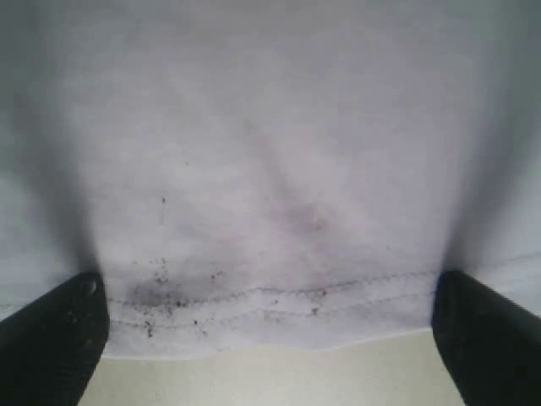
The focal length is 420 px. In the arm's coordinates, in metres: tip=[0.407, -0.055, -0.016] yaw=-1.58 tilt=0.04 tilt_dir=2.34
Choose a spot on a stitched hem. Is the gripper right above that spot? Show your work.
Stitched hem: pixel (270, 309)
Spot straight below the gripper: (274, 298)
Gap right in the picture ≈ -0.001 m
Gap up in the picture ≈ -0.004 m
Picture right, in the arm's axes = (cos(yaw), sin(yaw)) = (cos(-1.58), sin(-1.58)) = (-0.009, -1.000)
Picture up, in the arm's axes = (-sin(yaw), cos(yaw)) = (1.000, -0.009)
Move = gap right * picture right + gap up * picture up = -0.001 * (-0.009, -1.000) + (-0.004) * (1.000, -0.009) = (-0.004, 0.001) m
Target = tip + move = (0.407, -0.055) + (-0.004, 0.001) = (0.403, -0.054) m
Distance to move = sqrt((-0.004)^2 + 0.001^2) = 0.004 m
Lined up (within 0.02 m)? 0.004 < 0.02, so yes
